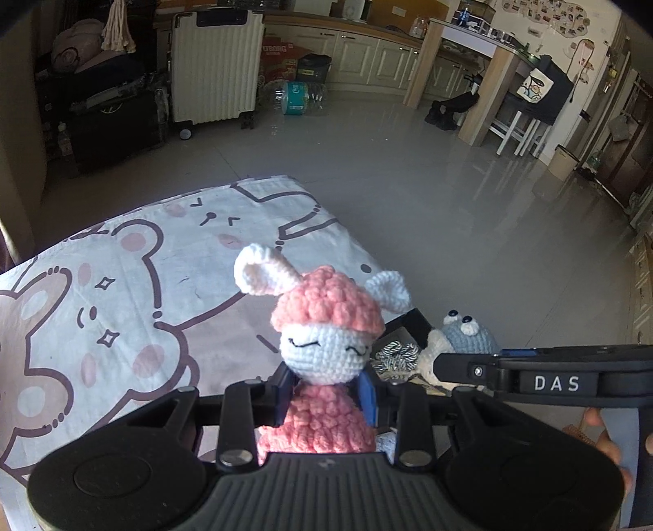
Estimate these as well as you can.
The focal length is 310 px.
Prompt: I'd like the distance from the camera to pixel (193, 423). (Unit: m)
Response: Roughly 0.08m.

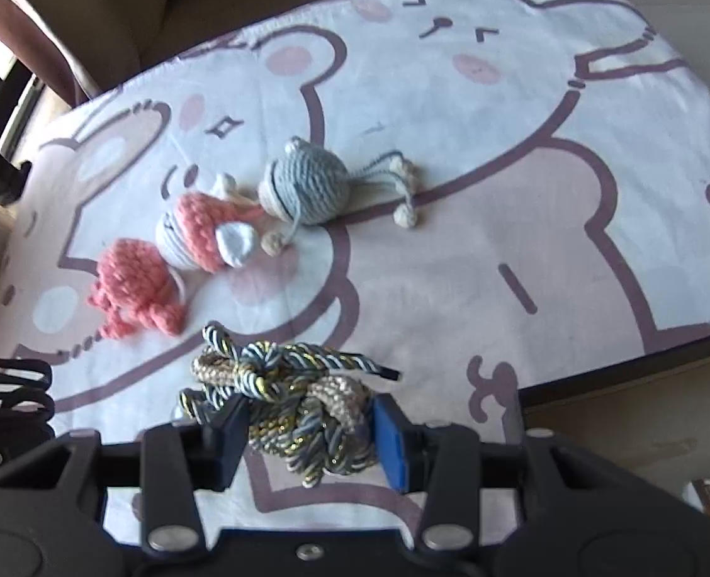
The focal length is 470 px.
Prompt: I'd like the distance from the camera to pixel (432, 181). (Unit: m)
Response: Roughly 0.30m.

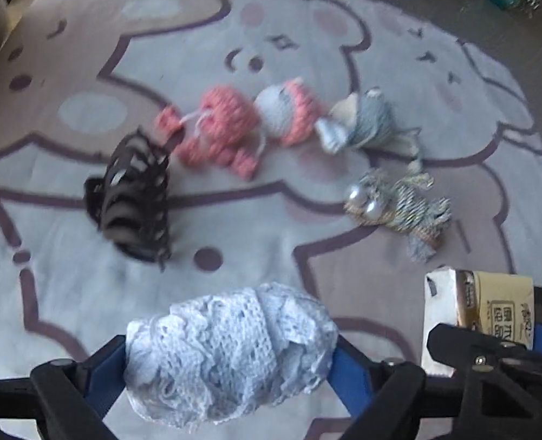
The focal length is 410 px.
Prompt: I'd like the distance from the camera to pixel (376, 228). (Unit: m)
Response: Roughly 0.34m.

